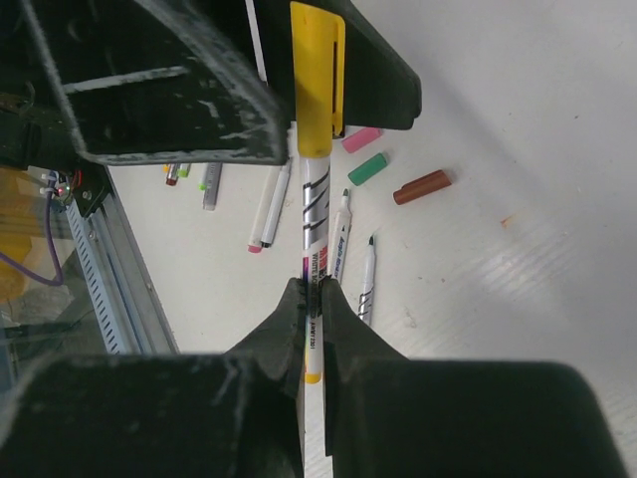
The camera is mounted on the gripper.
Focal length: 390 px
What's the distance from my viewpoint to the surface at (x=181, y=266) (inches)? Answer in JSON.
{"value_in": 17}

Tell me whether the surface at (x=169, y=237) is closer to the camera than the surface at (x=525, y=125). Answer in JSON.
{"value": false}

How far does the surface at (x=112, y=204) lie from the point of view of this shot (inches)? Answer in JSON.
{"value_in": 20}

What's the distance to the surface at (x=557, y=150) from the camera position (inches)? Answer in JSON.
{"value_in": 10}

Please tell me the depth of the surface at (x=339, y=52) as seen from the camera. I need it in inches. Answer in JSON.
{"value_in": 4}

Measure the straight-line distance from the surface at (x=493, y=412) to the surface at (x=181, y=266). I need it in inches. Answer in JSON.
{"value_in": 17}

Measure the surface at (x=525, y=125) to the surface at (x=112, y=204), straight line. I need it in inches. Answer in JSON.
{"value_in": 19}

